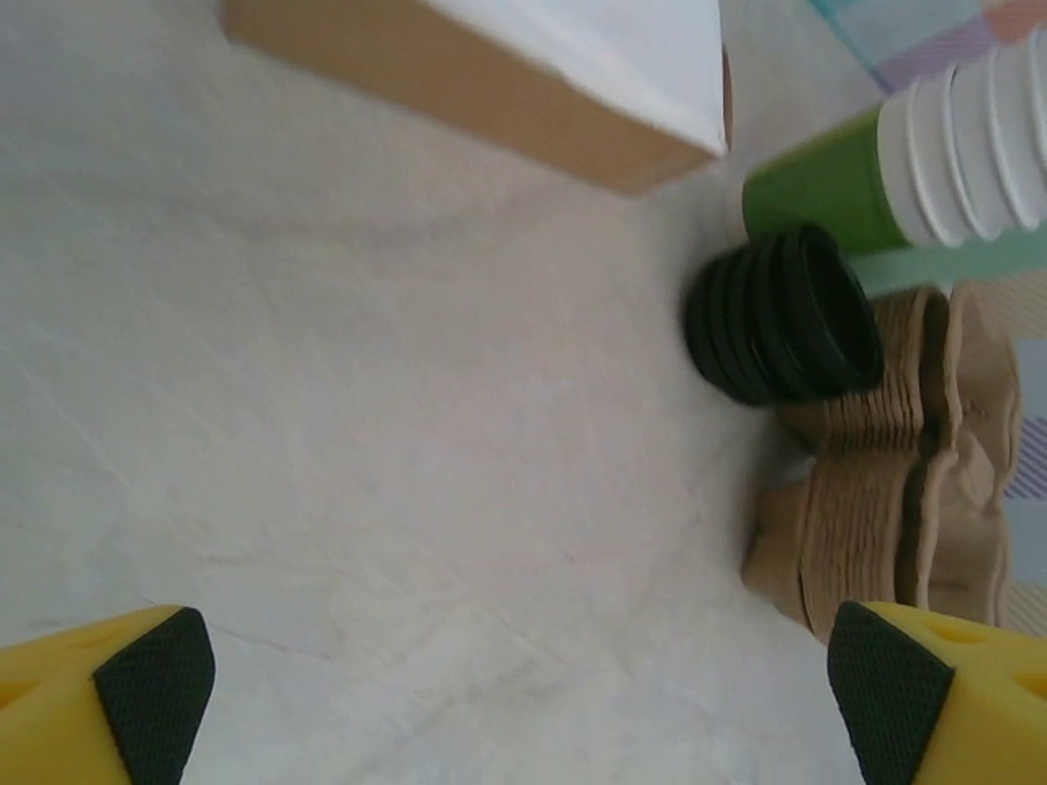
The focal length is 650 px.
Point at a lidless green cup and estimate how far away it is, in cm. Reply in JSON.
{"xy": [826, 183], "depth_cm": 33.5}
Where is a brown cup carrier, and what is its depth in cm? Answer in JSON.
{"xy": [895, 519], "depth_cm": 29.7}
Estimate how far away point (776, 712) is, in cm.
37.4
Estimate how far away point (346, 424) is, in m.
0.221
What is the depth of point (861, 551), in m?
0.300
